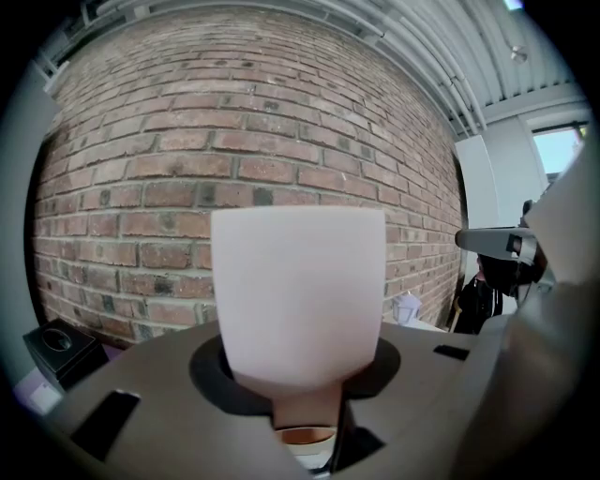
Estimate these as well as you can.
(1) Is the point at (327, 199) more in the foreground than the folder at (298, 291)?
Solution: No
(2) Which is closer to where the photo was taken from, the point at (430, 269) or the point at (279, 187)?
Solution: The point at (279, 187)
(3) I want to know how far the point at (288, 147) is from the camera. No need to be exact.
Solution: Roughly 28 cm
(4) Where along the depth axis is the point at (223, 147), counting from the camera? No need to be exact.
Solution: Roughly 23 cm
(5) Could you estimate how far the point at (255, 169) is from the camera? No need to be exact.
Solution: Roughly 26 cm
